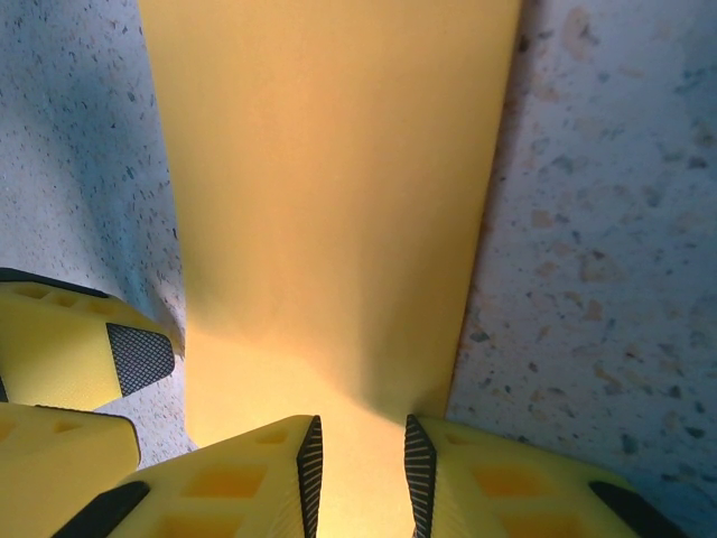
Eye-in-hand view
Question: Identify the one closer to the camera: the spot at [315, 44] or the spot at [224, 369]. Use a full sentence.
Answer: Looking at the spot at [315, 44] and the spot at [224, 369], the camera sits closer to the spot at [315, 44].

Question: Identify the one closer to the camera: the spot at [221, 361] or the paper at [336, 201]. Use a full sentence.
Answer: Looking at the spot at [221, 361] and the paper at [336, 201], the camera sits closer to the paper at [336, 201].

Question: Identify the one closer to the camera: the spot at [164, 439] or the spot at [165, 38]. Use a full sentence.
Answer: Looking at the spot at [164, 439] and the spot at [165, 38], the camera sits closer to the spot at [165, 38].

Question: Identify the one closer to the camera: the spot at [8, 258] or the spot at [374, 438]. Use a full sentence.
Answer: Looking at the spot at [8, 258] and the spot at [374, 438], the camera sits closer to the spot at [374, 438].

Question: how far apart the spot at [315, 44] and the paper at [336, 201]
Use a full sentence.
Answer: A straight line from the spot at [315, 44] to the paper at [336, 201] would be 29 millimeters long.

